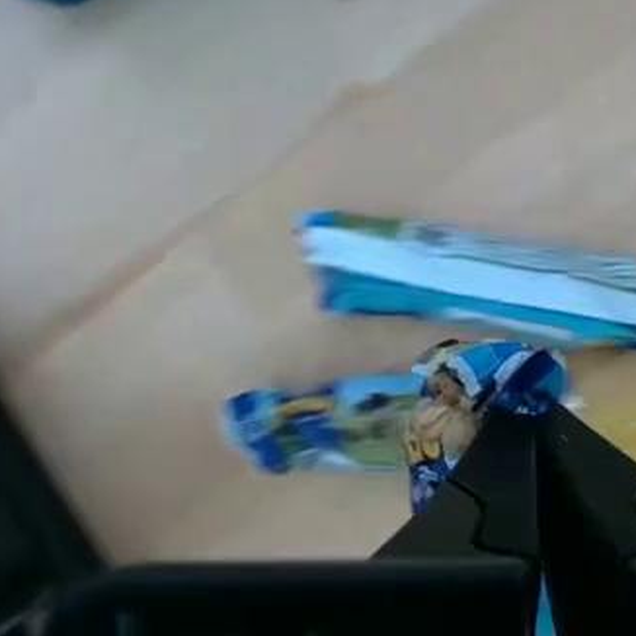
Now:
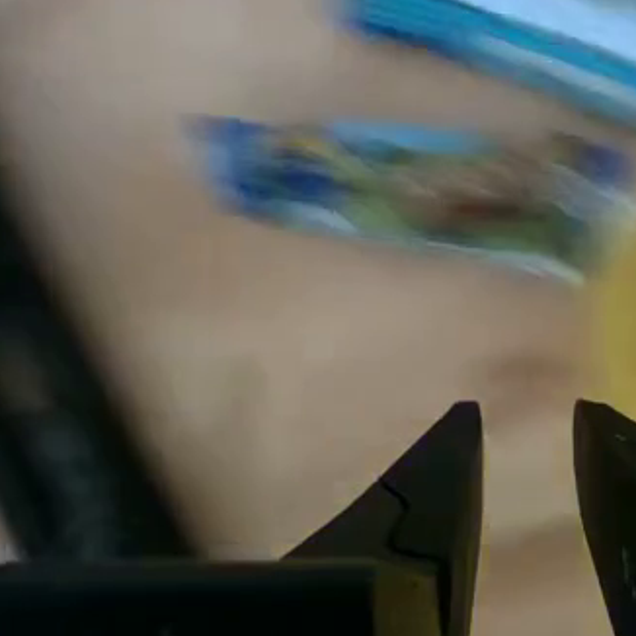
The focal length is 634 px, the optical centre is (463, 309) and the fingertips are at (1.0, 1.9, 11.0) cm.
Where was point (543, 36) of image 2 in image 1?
[490, 303]
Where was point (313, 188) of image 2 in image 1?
[322, 436]
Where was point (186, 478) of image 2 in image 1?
out of view
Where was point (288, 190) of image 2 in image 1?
[305, 440]
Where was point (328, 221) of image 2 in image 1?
[338, 460]
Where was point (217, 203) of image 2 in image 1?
[245, 462]
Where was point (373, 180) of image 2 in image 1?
[368, 422]
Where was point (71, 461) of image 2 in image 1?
out of view
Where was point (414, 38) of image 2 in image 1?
[392, 314]
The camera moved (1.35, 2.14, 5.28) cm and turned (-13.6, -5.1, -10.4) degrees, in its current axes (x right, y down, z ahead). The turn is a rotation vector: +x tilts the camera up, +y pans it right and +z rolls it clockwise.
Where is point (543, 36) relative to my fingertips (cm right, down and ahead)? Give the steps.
Match in image 1: (490, 303)
Lens distortion: small
Corrected for the turn = (490, 303) rotated by (13.6, 5.1, 10.4) degrees = (563, 160)
Parallax in y = 160 − 36 = 124 px
Pixels from centre = 160 − 309 = -149 px
Depth = (focal length × move down − pixels from centre × move ahead) ÷ parallax = (634 × 2.14 − (-149) × 5.28) ÷ 124 = (1356.76 − (-786.72)) ÷ 124 = 2143.48 ÷ 124 = 17.3 cm
Right of the camera = (x − centre x) × depth ÷ focal length = (543 − 463) × 17.3 ÷ 634 = 2.2 cm
Down from the camera = (y − centre y) × depth ÷ focal length = (36 − 309) × 17.3 ÷ 634 = -7.4 cm
Offset = (right, down, depth) − fingertips = (2.2, -7.4, 17.3) − (1.0, 1.9, 11.0) = (1.2, -9.3, 6.3) cm
Would closing now pinch that exact spot? no
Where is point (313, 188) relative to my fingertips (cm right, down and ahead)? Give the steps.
Match in image 1: (322, 436)
Lens distortion: small
Corrected for the turn = (322, 436) rotated by (13.6, 5.1, 10.4) degrees = (375, 262)
Parallax in y = 262 − 188 = 74 px
Pixels from centre = 262 − 309 = -47 px
Depth = (focal length × move down − pixels from centre × move ahead) ÷ parallax = (634 × 2.14 − (-47) × 5.28) ÷ 74 = (1356.76 − (-248.16)) ÷ 74 = 1604.92 ÷ 74 = 21.7 cm
Right of the camera = (x − centre x) × depth ÷ focal length = (313 − 463) × 21.7 ÷ 634 = -5.1 cm
Down from the camera = (y − centre y) × depth ÷ focal length = (188 − 309) × 21.7 ÷ 634 = -4.1 cm
Offset = (right, down, depth) − fingertips = (-5.1, -4.1, 21.7) − (1.0, 1.9, 11.0) = (-6.1, -6.0, 10.7) cm
Would closing now pinch that exact spot? no
